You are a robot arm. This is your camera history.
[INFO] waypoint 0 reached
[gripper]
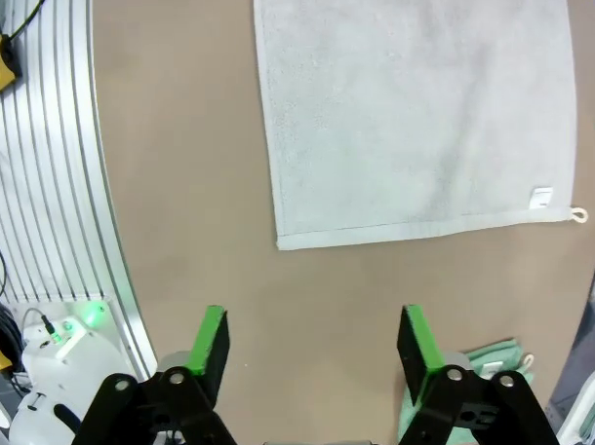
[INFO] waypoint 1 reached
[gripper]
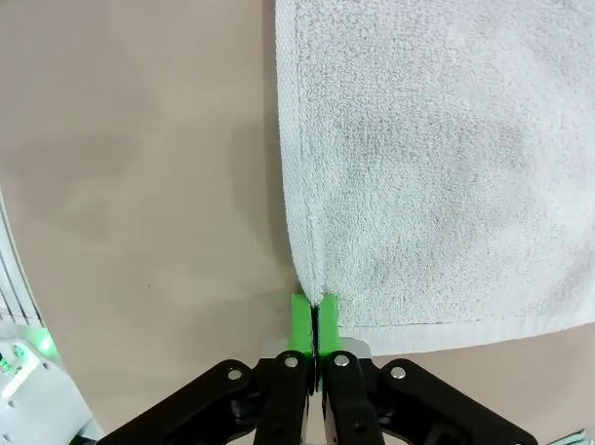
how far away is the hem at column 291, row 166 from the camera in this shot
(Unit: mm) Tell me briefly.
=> Estimated at 128 millimeters.
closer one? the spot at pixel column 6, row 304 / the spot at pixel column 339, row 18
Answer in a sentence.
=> It looks like the spot at pixel column 339, row 18 is nearer.
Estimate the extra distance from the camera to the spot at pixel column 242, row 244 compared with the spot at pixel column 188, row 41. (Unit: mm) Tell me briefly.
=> Looks like 32 millimeters.
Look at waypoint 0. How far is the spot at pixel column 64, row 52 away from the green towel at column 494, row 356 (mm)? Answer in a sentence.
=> My estimate is 722 millimeters.
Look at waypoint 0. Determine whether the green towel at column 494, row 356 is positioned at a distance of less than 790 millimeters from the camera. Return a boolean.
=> true
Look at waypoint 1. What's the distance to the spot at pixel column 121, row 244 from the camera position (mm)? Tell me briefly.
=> Roughly 150 millimeters from the viewpoint.
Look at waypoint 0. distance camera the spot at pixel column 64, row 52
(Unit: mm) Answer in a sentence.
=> It's about 383 millimeters away.
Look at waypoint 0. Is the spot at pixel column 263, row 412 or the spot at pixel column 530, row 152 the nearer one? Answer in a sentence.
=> That would be the spot at pixel column 530, row 152.
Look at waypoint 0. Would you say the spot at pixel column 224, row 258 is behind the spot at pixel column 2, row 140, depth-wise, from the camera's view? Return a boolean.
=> false
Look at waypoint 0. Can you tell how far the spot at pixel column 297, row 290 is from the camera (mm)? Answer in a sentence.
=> That's 352 millimeters.
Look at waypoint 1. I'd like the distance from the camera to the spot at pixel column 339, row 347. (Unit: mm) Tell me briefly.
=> About 115 millimeters.
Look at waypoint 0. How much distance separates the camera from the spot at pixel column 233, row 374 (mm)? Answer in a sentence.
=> The depth is 383 millimeters.
